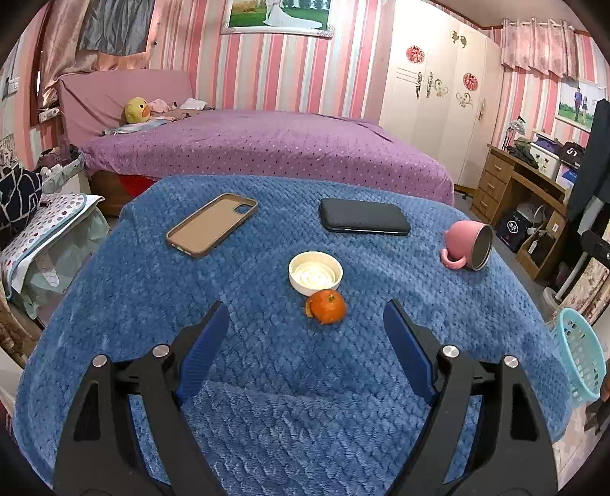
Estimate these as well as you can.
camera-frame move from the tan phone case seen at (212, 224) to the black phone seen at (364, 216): 23.2 centimeters to the right, 1.6 centimeters up and 5.2 centimeters forward
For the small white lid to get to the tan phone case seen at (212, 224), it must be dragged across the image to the left.
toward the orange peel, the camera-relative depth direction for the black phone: closer
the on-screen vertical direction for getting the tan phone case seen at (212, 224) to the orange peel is down
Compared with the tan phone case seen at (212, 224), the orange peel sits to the right in the photo.
